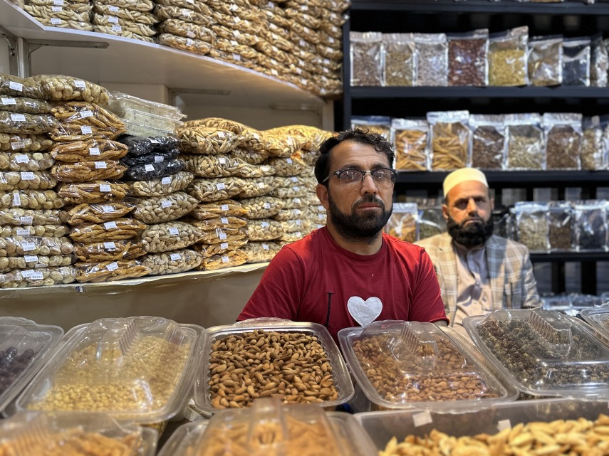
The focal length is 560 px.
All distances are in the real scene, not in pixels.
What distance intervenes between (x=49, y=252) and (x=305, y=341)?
119 cm

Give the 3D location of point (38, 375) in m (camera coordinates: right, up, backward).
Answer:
(-0.54, -0.31, -1.18)

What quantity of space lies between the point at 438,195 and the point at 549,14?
1.29 metres

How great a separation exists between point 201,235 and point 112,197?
43cm

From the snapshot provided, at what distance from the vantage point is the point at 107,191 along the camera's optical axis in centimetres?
217

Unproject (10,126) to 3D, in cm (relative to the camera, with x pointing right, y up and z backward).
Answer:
(-98, 34, -197)

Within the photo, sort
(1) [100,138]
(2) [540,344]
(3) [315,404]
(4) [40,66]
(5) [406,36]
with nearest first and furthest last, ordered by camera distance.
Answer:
(3) [315,404], (2) [540,344], (1) [100,138], (4) [40,66], (5) [406,36]

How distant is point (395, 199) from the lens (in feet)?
11.9

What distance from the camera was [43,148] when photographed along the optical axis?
208 cm

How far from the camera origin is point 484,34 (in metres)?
3.27

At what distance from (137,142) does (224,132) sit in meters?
0.42

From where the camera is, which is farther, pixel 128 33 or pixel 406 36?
pixel 406 36

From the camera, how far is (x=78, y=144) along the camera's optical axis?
210cm

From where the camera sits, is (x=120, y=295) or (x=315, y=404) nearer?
(x=315, y=404)

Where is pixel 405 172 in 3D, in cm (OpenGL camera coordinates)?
(60, 33, -325)

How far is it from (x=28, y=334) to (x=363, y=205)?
1.03m

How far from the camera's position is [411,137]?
3.30m

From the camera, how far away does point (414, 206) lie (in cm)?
331

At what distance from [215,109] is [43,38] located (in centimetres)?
150

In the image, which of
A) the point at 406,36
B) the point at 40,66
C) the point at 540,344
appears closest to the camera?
the point at 540,344

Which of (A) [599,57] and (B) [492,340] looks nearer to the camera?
(B) [492,340]

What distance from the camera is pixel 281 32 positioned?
3107mm

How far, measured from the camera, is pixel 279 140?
278 centimetres
